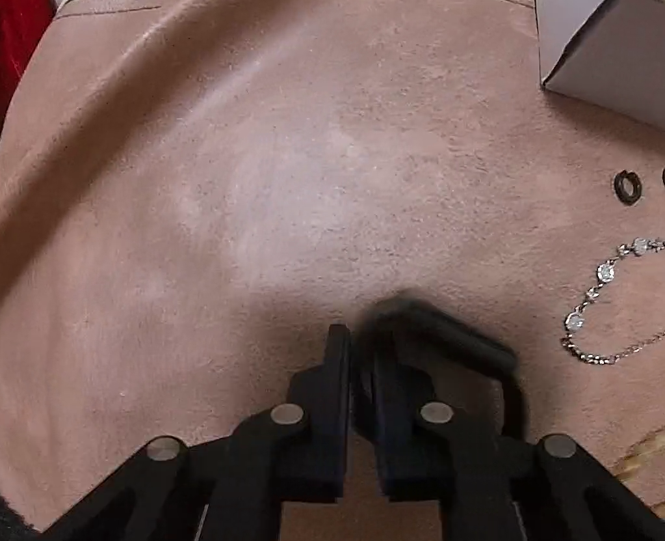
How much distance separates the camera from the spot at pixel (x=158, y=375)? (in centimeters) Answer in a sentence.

The distance between the lens and the spot at pixel (x=158, y=375) is 13.2 centimeters.

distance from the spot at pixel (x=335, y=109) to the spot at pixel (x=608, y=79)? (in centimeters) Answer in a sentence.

The segment joining the spot at pixel (x=335, y=109) and the spot at pixel (x=608, y=79) has a length of 10.4 centimeters.

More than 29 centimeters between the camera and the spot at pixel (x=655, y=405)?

nope

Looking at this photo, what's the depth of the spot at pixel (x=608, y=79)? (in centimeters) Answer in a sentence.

Relative to the camera, the spot at pixel (x=608, y=79) sits at a depth of 10.8 centimeters.

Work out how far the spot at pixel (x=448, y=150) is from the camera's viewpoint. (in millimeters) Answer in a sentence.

Along the camera's viewing axis, the spot at pixel (x=448, y=150) is 131 millimeters out.

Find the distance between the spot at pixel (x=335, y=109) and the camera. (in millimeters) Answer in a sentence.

The estimated depth of the spot at pixel (x=335, y=109) from the camera is 133 millimeters.

